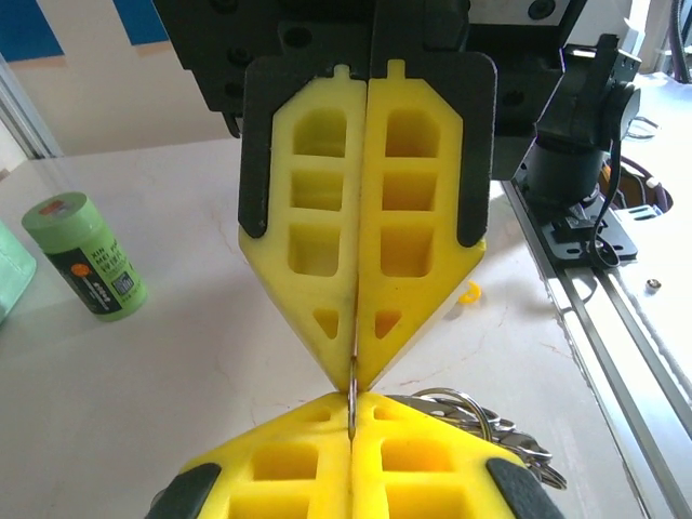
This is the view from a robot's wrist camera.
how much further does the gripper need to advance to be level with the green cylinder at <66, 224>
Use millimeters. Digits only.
226
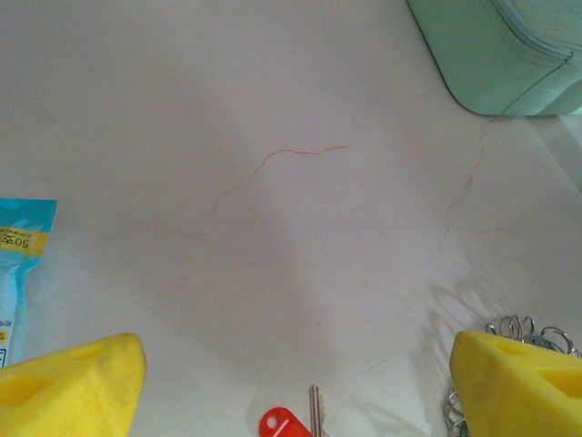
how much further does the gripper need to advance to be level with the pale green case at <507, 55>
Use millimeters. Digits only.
271
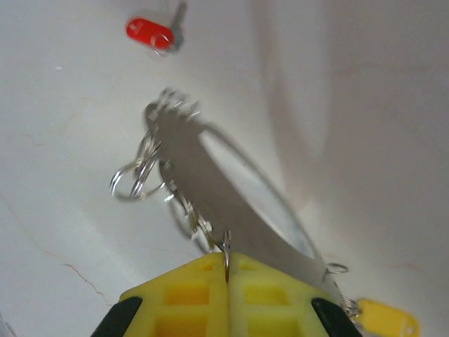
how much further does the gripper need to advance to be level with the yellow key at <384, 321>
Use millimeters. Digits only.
61
